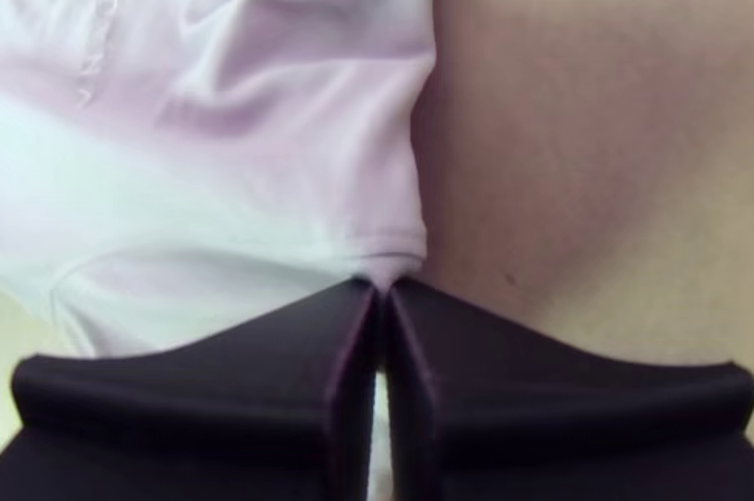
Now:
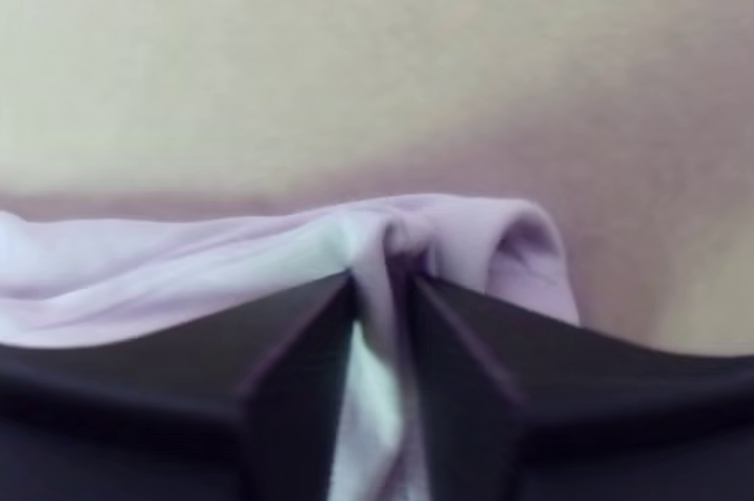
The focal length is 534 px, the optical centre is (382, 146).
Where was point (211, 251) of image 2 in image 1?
out of view
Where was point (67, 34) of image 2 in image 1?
out of view
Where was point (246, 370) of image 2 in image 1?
on the gripper
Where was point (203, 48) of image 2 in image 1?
out of view
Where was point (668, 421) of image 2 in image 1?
on the gripper
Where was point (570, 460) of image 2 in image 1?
on the gripper
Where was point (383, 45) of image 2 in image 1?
out of view
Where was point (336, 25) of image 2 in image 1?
out of view
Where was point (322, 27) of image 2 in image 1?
out of view
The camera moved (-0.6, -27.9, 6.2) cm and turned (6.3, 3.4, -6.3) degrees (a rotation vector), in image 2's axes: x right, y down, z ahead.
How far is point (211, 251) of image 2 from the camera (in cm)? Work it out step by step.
Match in image 1: out of view, so can't triangulate
Depth: about 14.3 cm
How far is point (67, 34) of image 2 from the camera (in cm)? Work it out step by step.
Match in image 1: out of view, so can't triangulate
Depth: about 18.4 cm
